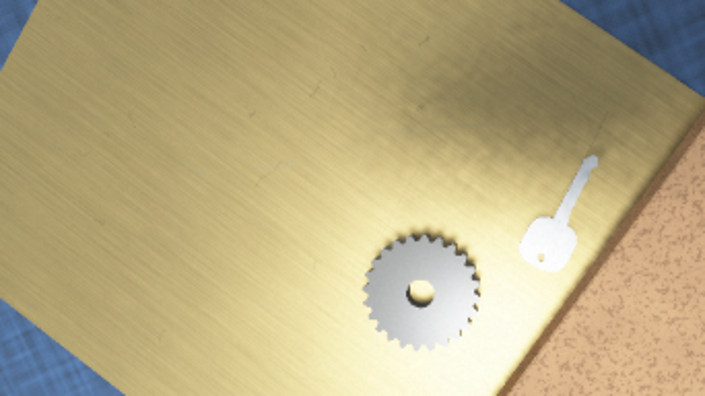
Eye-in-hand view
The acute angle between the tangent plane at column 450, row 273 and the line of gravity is 90°.
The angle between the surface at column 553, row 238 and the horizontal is 0°.
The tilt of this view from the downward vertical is 11°.
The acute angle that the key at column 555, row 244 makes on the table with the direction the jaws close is 63°.
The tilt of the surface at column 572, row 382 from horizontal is 0°.
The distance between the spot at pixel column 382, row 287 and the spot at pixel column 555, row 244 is 0.080 metres.
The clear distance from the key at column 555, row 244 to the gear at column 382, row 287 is 0.021 metres.
